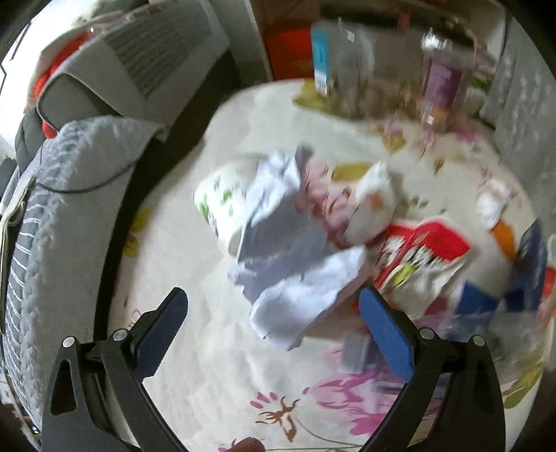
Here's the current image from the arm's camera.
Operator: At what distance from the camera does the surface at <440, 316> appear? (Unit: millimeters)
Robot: about 137mm
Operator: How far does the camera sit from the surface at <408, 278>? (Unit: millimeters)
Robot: about 119mm
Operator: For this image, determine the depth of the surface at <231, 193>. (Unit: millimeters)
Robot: about 172mm
